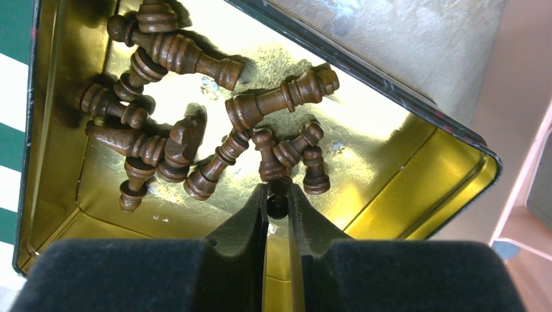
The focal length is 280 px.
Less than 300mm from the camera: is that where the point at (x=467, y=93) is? Yes
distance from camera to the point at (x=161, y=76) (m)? 0.129
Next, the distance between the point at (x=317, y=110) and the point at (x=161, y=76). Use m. 0.078
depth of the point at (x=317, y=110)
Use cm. 15.2
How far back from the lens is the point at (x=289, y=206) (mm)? 111
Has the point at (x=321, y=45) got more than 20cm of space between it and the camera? No
